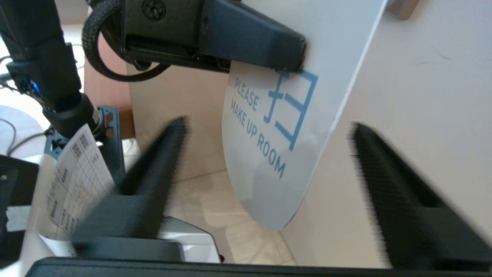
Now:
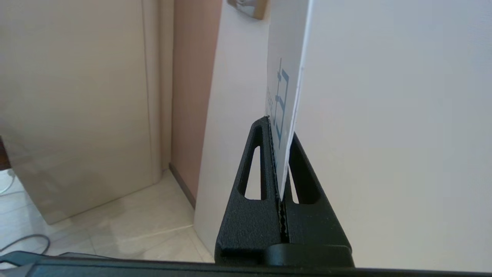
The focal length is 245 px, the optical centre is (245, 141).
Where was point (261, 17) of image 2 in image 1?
[407, 18]
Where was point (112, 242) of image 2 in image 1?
[200, 213]
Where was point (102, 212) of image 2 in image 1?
[193, 185]
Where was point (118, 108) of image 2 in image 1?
[221, 94]
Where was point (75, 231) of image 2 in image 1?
[172, 197]
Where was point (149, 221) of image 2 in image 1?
[232, 201]
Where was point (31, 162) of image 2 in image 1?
[149, 135]
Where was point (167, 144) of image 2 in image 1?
hidden
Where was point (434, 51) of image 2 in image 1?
out of view
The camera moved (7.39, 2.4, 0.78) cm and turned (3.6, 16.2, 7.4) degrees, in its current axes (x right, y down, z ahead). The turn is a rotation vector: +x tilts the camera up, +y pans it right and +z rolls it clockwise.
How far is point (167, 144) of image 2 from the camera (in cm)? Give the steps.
Match in image 1: hidden, so can't triangulate
Depth by eye ≈ 103.3 cm
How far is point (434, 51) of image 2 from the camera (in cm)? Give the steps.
Match in image 1: out of view, so can't triangulate
Depth by eye ≈ 22.1 cm
